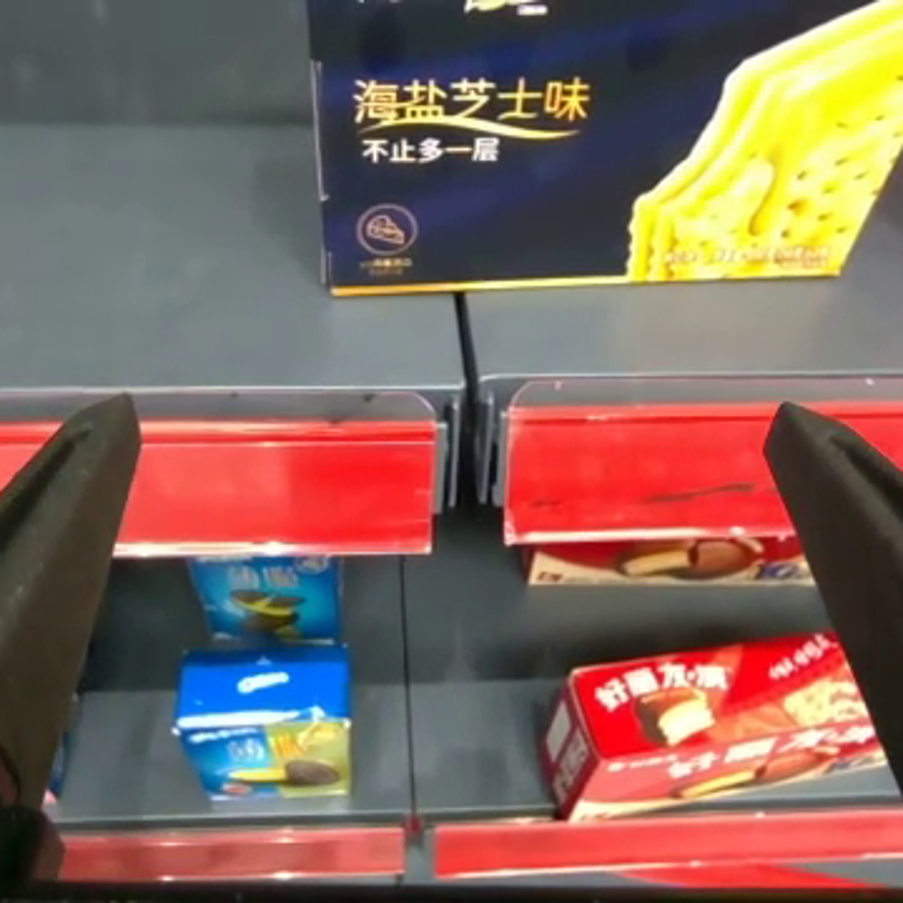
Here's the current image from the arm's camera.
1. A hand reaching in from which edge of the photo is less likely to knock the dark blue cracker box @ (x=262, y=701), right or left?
right
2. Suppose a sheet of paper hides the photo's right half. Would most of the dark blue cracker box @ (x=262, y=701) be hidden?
no
